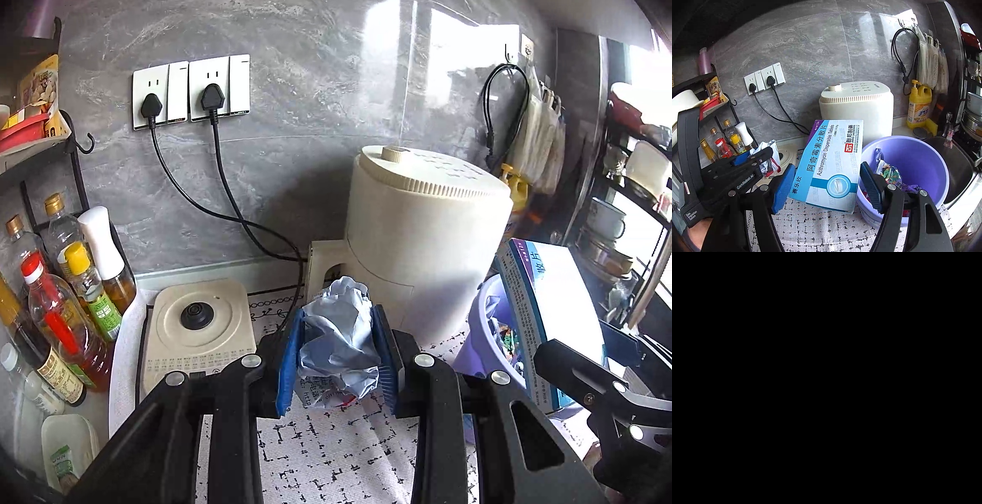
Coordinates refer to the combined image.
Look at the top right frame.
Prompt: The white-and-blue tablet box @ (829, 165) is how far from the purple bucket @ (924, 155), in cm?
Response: 23.1 cm.

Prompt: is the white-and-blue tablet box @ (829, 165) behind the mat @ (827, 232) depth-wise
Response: No.

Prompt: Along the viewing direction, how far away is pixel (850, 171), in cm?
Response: 10.7 cm.

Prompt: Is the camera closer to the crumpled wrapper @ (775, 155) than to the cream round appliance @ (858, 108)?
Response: Yes.

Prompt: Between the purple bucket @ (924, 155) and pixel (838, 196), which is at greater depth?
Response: The purple bucket @ (924, 155).

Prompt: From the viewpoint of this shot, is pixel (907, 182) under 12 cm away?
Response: No.

